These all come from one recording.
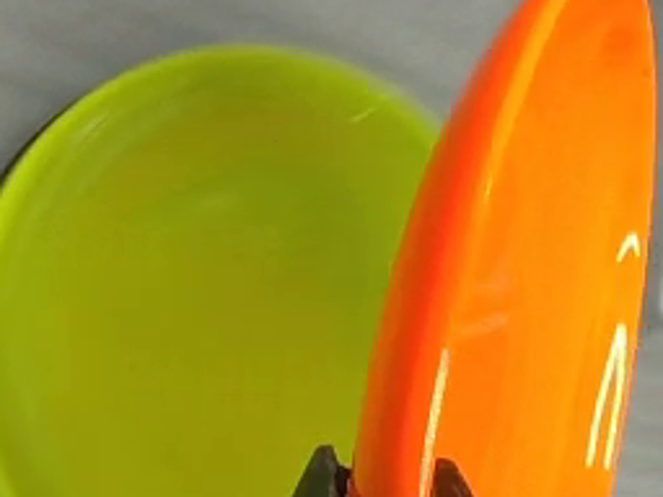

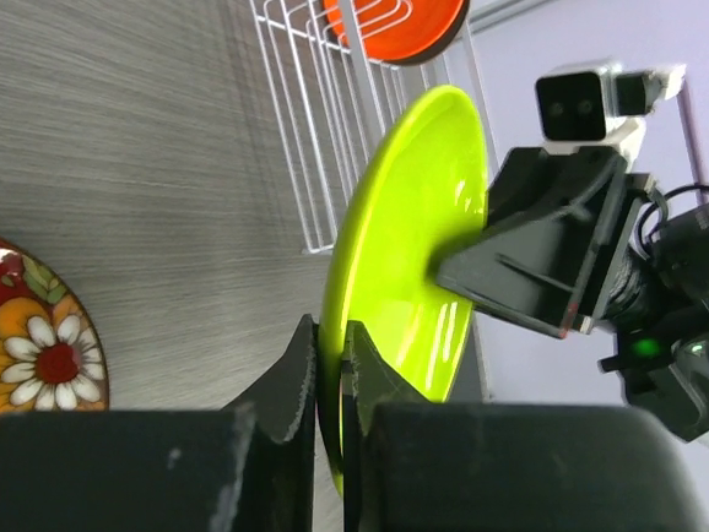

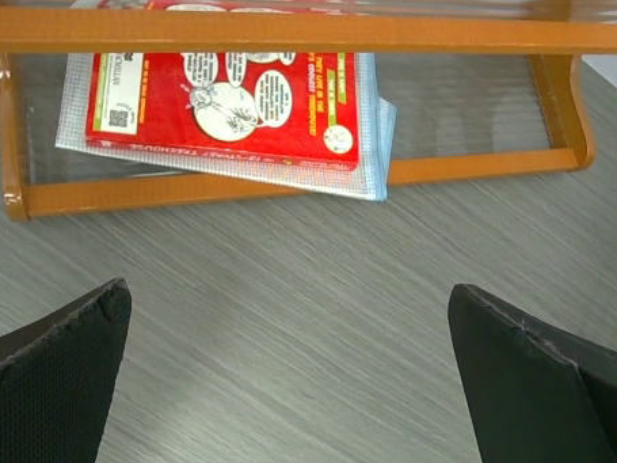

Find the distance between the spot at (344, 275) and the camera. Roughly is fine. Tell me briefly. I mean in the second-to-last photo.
Roughly 11 cm.

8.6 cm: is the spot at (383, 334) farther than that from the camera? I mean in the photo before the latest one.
yes

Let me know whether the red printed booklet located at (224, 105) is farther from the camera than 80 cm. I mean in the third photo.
no

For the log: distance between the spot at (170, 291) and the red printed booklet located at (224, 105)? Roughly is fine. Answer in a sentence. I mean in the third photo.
The distance is about 14 cm.

